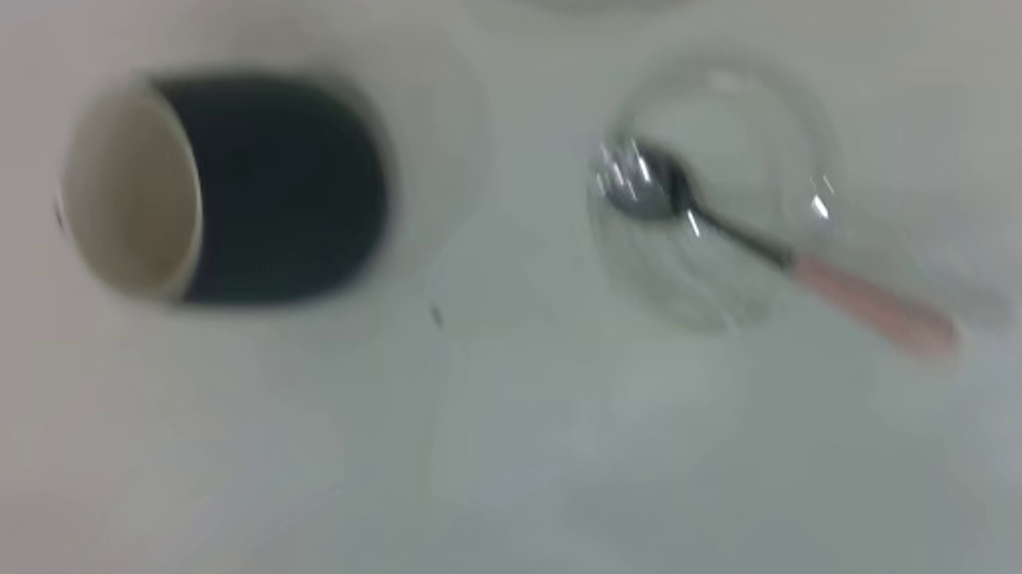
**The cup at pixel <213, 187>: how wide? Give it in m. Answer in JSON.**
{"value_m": 0.081}

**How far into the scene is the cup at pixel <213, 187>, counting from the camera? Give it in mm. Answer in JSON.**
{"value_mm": 401}

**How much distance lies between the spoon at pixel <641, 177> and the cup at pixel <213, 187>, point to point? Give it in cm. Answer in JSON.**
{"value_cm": 14.2}

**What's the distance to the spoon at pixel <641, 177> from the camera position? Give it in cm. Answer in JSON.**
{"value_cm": 41.4}

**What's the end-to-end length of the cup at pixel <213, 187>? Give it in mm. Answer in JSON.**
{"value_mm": 117}

